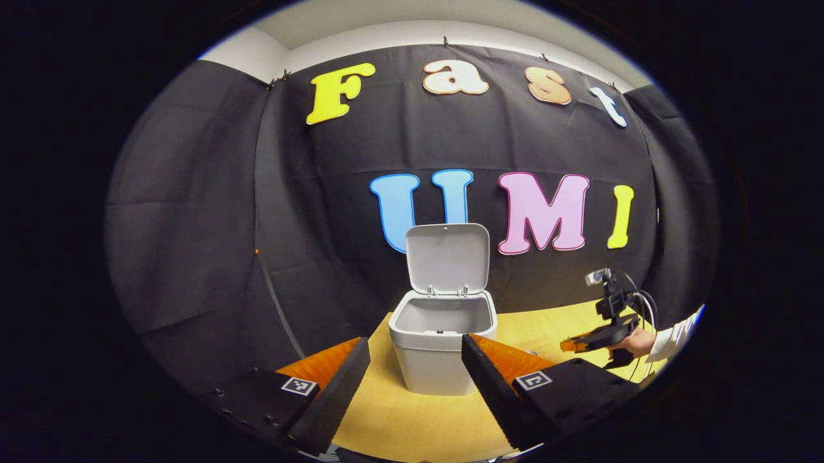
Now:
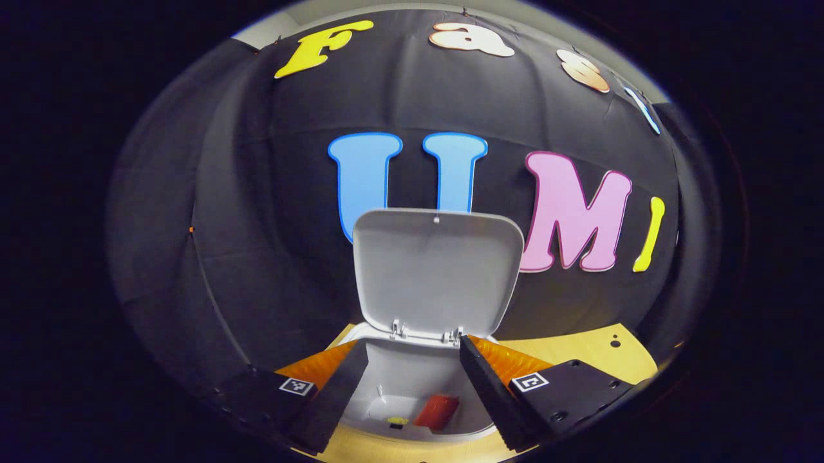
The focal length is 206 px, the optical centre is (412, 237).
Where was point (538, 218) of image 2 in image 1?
[512, 217]
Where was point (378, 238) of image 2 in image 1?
[421, 239]
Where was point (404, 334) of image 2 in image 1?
[435, 294]
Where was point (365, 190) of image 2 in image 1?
[399, 213]
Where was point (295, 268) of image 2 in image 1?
[349, 271]
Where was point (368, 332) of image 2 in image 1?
[414, 295]
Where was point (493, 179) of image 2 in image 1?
[480, 194]
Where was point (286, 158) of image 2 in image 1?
[336, 193]
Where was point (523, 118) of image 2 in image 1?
[495, 151]
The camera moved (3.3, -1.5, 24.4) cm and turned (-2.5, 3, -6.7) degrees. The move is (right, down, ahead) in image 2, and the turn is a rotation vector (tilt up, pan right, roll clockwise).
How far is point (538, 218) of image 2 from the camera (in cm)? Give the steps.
Same point in image 1: (512, 217)
Lens distortion: too large to triangulate
Depth ≈ 38.6 cm
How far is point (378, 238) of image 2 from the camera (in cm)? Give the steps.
Same point in image 1: (421, 239)
Lens distortion: small
Corrected for the turn = (421, 239) rotated by (2.5, -3, 6.7) degrees = (410, 230)
Disparity in x = 410 - 378 = 32 px
Pixels from centre = 410 - 412 = -2 px
Depth = (focal length * move right - pixels from centre * move ahead) / disparity = (206 * 3.3 - (-2) * 24.4) / 32 = (679.8 - (-48.8)) / 32 = 728.6 / 32 = 22.8 cm
